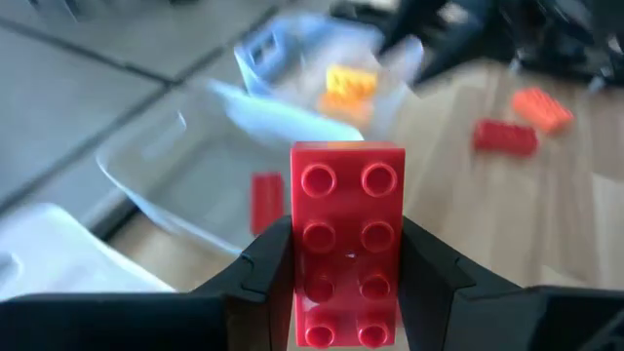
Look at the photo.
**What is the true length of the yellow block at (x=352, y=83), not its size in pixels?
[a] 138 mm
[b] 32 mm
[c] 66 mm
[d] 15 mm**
[c]

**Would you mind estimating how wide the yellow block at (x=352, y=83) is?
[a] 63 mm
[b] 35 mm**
[b]

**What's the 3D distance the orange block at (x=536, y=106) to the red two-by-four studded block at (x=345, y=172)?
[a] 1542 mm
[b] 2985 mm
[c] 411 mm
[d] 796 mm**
[c]

